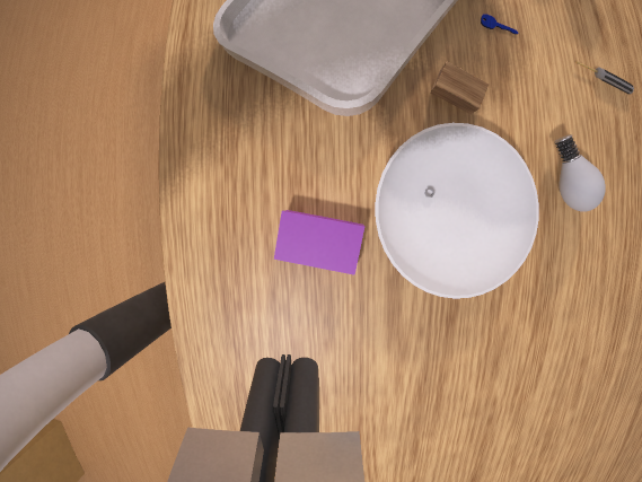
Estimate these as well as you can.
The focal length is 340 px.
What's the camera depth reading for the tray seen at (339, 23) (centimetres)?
33.0
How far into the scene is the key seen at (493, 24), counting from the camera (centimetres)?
31.2
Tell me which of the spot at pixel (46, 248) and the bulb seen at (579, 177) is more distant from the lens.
spot at pixel (46, 248)
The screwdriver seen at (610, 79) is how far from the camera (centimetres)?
29.1
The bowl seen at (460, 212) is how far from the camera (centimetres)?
34.3
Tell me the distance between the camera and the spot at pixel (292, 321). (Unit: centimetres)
37.6
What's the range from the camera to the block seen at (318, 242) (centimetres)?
33.1
